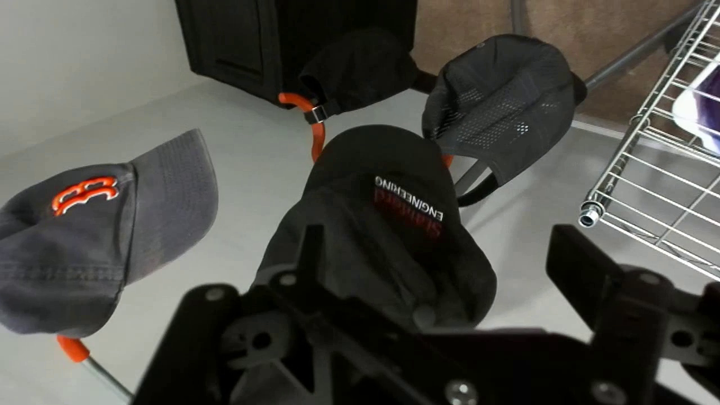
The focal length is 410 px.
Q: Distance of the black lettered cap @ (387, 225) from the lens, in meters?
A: 0.286 meters
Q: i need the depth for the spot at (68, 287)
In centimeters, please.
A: 32.8 centimeters
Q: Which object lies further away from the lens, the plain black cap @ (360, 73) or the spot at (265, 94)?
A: the spot at (265, 94)
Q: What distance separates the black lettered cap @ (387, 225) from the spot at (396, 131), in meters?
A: 0.091 meters
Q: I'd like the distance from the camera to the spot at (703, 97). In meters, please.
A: 0.529 meters
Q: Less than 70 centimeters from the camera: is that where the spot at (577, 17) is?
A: no
